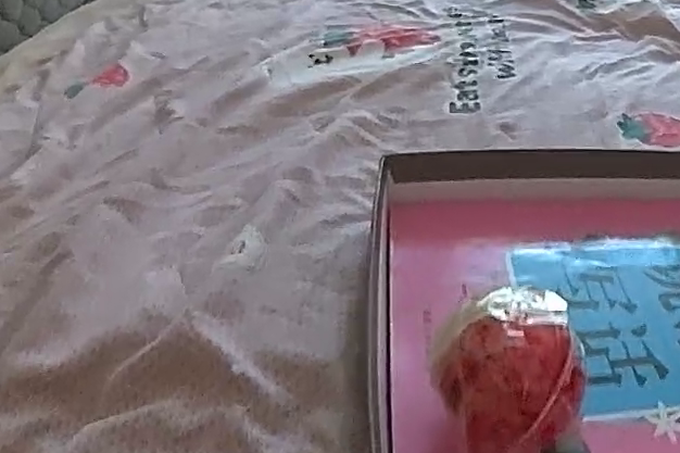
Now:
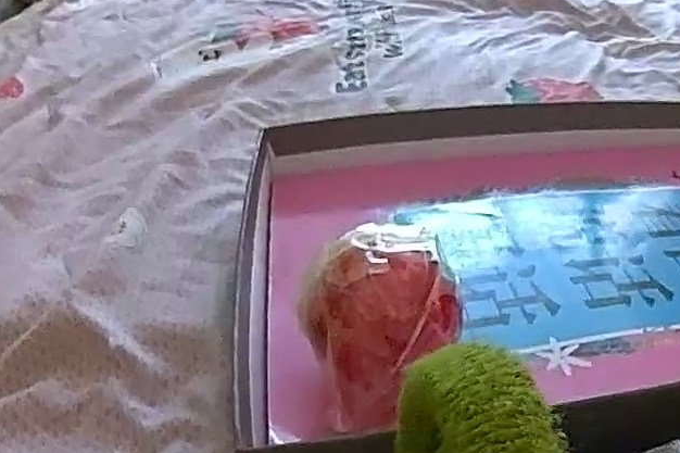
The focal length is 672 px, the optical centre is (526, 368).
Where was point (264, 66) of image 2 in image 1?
[377, 78]
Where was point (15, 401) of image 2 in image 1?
[135, 418]
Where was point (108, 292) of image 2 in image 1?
[228, 315]
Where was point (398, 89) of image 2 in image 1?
[511, 115]
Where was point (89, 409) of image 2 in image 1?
[210, 431]
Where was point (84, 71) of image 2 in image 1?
[191, 63]
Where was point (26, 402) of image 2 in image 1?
[146, 420]
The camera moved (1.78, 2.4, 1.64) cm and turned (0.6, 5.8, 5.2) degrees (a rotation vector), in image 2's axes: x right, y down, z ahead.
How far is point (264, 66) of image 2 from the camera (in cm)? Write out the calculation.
In image 1: (377, 78)
Lens distortion: too large to triangulate
Estimated depth ≈ 43.8 cm
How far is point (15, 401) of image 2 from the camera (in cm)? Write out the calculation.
In image 1: (135, 418)
Lens distortion: too large to triangulate
Estimated depth ≈ 19.7 cm
